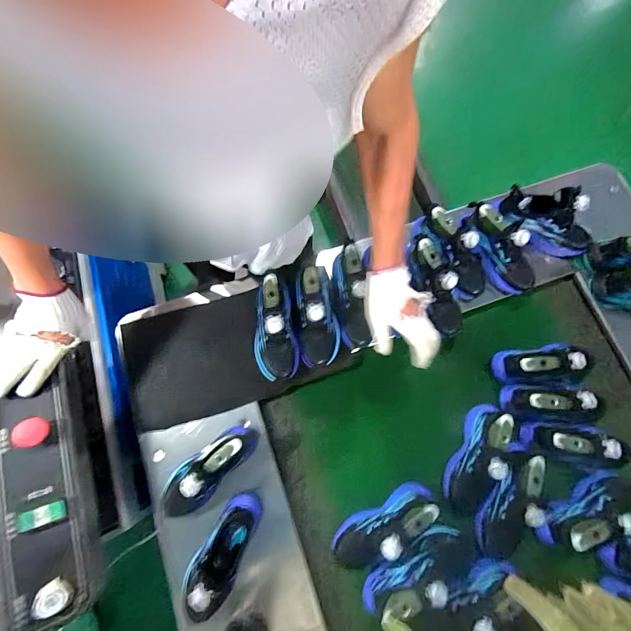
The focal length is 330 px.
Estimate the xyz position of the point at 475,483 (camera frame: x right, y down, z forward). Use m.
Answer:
(0.294, 0.310, 0.612)

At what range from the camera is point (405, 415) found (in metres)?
0.726

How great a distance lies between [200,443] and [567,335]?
2.806 feet

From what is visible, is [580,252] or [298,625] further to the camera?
[580,252]

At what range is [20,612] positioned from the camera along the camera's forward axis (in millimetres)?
456

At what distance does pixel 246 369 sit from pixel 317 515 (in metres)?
0.324

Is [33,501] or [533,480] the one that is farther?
[533,480]

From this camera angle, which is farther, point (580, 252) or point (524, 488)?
point (580, 252)

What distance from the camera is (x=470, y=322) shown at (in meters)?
0.794

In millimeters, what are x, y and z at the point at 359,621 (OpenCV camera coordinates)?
(81, 563, 613)

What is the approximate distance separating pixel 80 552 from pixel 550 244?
1.062 meters

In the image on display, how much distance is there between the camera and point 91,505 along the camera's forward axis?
0.541 meters

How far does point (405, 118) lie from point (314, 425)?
571mm

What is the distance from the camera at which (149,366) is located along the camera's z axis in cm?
68.6

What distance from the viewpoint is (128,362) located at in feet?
2.261

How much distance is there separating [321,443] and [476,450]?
0.301 metres

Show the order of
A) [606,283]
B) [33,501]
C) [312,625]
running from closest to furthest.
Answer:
[33,501] → [312,625] → [606,283]

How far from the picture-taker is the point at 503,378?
2.251ft

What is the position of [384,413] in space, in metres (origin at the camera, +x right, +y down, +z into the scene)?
(0.151, 0.214, 0.726)

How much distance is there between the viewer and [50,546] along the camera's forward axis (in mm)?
498

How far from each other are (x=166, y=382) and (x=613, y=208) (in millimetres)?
1120

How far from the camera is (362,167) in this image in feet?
1.610

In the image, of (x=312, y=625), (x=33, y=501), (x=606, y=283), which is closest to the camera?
(x=33, y=501)
